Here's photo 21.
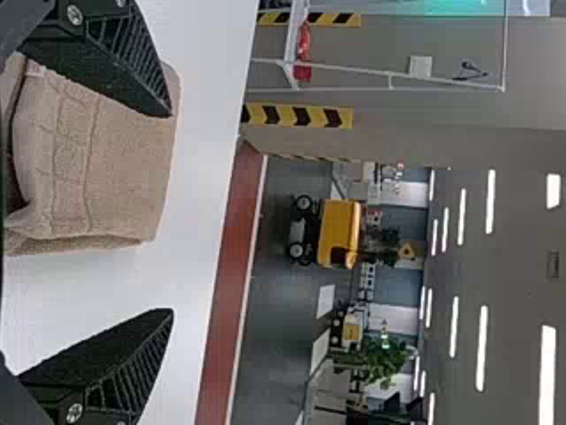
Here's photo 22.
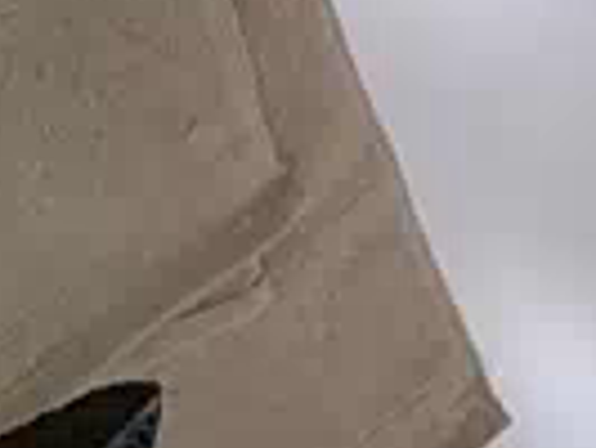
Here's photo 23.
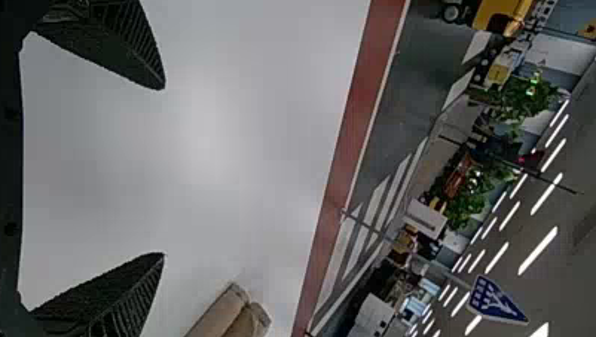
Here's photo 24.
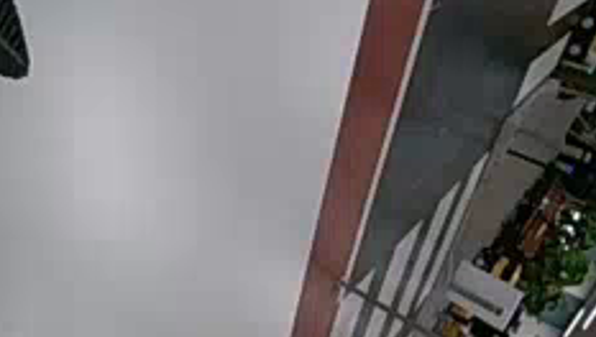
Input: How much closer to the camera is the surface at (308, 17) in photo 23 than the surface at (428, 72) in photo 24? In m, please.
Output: 3.04 meters
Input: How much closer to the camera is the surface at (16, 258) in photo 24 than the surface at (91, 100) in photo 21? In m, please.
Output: 0.05 meters
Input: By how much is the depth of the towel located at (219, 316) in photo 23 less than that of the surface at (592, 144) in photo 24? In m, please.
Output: 8.13 meters
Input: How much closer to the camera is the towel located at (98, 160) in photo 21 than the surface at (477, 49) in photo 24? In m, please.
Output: 3.70 meters
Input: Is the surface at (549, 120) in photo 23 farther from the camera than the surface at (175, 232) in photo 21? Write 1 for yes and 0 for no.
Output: 1
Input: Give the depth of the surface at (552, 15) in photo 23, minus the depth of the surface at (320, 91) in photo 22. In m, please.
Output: 9.84 meters
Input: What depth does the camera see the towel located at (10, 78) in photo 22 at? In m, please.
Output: approximately 0.33 meters
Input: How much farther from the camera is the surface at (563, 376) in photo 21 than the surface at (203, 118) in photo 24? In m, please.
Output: 2.82 meters
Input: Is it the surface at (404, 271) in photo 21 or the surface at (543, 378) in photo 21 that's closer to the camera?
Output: the surface at (543, 378) in photo 21
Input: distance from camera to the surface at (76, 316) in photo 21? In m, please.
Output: approximately 0.36 meters
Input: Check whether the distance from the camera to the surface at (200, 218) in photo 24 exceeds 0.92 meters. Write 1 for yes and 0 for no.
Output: 0
